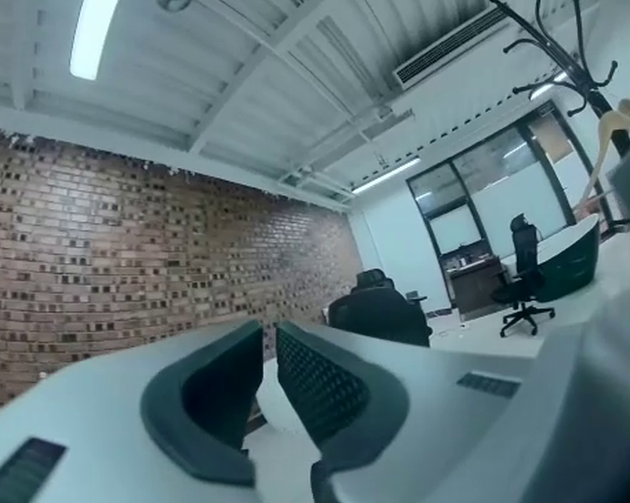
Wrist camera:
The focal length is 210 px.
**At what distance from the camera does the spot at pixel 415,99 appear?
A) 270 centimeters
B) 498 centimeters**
A

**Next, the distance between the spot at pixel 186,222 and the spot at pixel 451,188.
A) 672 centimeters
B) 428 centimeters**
A

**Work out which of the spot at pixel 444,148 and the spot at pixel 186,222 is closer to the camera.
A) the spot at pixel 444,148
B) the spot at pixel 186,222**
B

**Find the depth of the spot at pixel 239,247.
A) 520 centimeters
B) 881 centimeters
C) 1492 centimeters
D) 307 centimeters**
D

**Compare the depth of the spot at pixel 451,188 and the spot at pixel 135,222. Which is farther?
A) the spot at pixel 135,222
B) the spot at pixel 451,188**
B

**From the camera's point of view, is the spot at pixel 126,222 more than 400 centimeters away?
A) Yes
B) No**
B

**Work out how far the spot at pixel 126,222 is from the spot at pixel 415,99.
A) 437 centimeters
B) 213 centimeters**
A

